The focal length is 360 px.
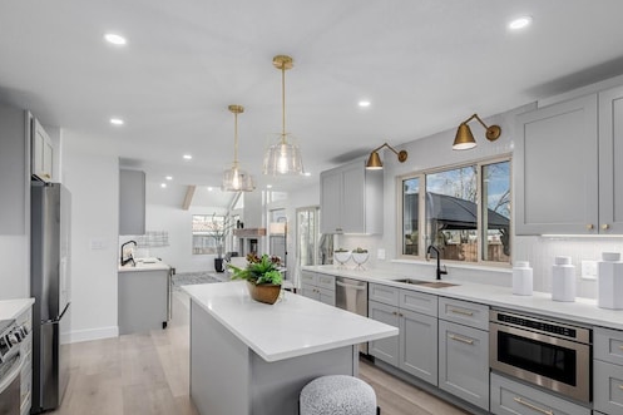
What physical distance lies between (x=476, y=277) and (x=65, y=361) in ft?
12.2

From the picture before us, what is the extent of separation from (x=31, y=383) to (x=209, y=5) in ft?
9.54

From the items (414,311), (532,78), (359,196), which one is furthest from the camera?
(359,196)

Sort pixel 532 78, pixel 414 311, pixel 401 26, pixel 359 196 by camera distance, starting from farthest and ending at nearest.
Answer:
pixel 359 196
pixel 414 311
pixel 532 78
pixel 401 26

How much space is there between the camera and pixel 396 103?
2.98m

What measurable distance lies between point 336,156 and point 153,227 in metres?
9.13

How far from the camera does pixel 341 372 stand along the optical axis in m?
1.96

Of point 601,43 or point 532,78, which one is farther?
point 532,78

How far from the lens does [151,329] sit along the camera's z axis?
203 inches

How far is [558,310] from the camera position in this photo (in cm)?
208

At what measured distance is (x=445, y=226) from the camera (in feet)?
12.4

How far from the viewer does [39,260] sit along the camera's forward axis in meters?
2.80

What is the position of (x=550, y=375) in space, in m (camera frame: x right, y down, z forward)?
(1.48, 1.04, 2.08)

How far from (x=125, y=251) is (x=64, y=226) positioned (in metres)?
3.36

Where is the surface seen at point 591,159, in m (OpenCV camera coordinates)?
(1.81, -0.31, 2.25)

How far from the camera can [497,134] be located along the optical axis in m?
3.15

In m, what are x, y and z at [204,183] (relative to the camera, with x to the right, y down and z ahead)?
(-2.23, -0.48, 7.83)

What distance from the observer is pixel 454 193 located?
12.2 ft

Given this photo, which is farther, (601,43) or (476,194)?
(476,194)

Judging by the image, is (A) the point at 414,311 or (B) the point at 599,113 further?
(A) the point at 414,311

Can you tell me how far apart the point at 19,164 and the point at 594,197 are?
3.95 m

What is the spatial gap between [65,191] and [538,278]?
4.04 metres

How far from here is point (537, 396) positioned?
7.04 ft
